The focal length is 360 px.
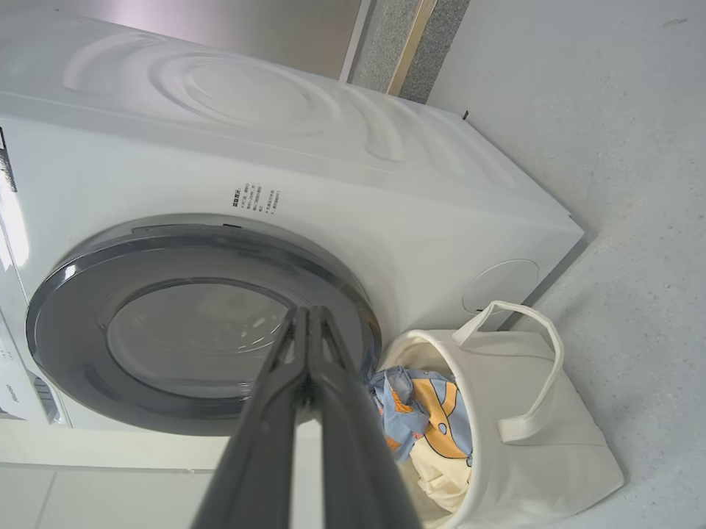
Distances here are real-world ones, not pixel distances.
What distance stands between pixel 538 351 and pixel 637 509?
0.196 metres

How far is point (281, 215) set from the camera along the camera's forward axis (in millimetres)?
393

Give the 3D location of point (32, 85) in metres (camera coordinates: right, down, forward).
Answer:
(-0.330, -0.186, 0.326)

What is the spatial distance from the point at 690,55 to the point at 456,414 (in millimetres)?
517

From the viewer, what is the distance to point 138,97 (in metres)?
0.373

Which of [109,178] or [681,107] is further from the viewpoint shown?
[681,107]

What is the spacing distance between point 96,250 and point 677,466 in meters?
0.649

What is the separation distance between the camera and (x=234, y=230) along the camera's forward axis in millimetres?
364

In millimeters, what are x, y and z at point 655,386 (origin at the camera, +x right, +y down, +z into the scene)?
(340, 138, 437)

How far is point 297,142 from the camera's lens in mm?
423

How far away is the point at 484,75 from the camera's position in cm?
79.7

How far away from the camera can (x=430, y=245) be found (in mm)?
467

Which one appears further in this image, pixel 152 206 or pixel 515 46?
pixel 515 46

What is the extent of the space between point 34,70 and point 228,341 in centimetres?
43.9

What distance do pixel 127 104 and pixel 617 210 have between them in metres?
0.614

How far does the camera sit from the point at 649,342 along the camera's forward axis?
45.1 cm

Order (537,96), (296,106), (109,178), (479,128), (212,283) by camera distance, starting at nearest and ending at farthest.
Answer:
(109,178) → (212,283) → (296,106) → (537,96) → (479,128)

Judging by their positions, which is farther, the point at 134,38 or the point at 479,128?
the point at 479,128

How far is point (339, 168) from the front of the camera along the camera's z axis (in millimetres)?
406

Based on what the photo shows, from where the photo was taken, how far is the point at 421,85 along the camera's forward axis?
942 millimetres

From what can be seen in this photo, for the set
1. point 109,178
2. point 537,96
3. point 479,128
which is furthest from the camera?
point 479,128

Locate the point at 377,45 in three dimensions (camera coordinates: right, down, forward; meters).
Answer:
(0.067, -0.620, 1.025)

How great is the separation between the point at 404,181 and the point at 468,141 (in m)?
0.318
